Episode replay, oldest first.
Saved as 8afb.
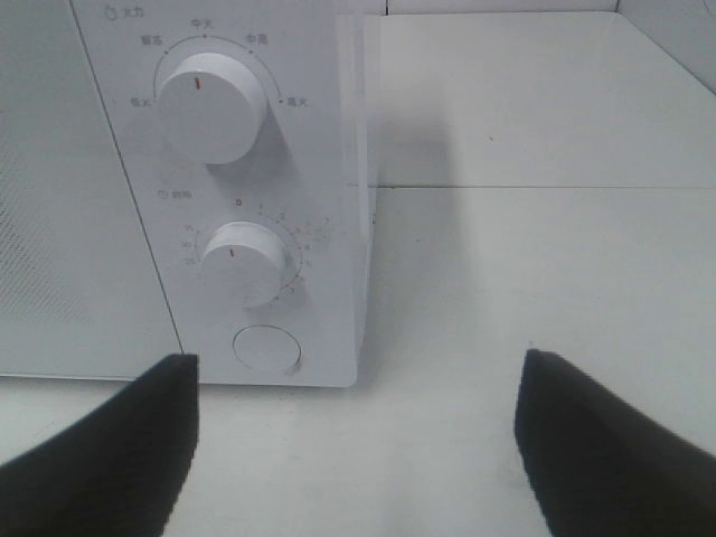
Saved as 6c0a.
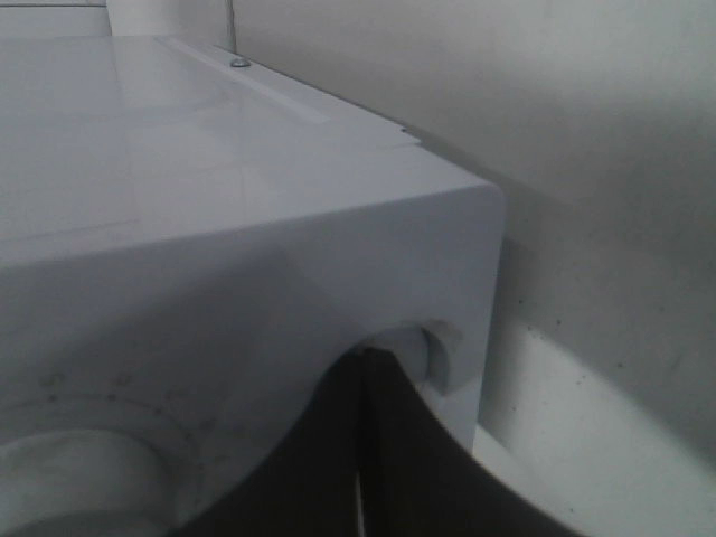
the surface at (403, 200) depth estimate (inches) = 4
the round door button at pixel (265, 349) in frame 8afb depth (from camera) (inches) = 11
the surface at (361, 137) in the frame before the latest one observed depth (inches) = 12
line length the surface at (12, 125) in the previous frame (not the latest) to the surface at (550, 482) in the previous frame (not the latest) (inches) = 9
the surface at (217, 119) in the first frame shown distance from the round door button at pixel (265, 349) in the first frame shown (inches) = 5
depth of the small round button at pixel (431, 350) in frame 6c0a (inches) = 5
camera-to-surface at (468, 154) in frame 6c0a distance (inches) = 6
